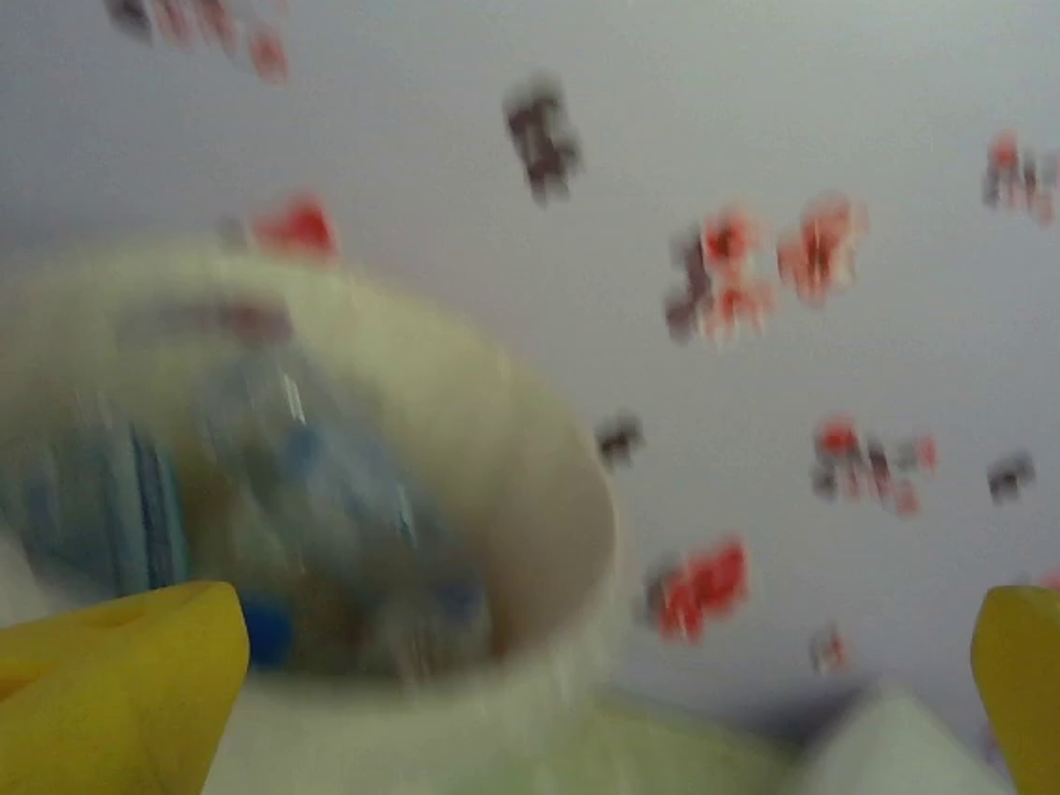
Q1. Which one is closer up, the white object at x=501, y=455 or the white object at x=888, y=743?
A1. the white object at x=501, y=455

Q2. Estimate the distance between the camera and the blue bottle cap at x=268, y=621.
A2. 325 millimeters

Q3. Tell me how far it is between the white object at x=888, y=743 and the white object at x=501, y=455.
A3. 462 millimeters

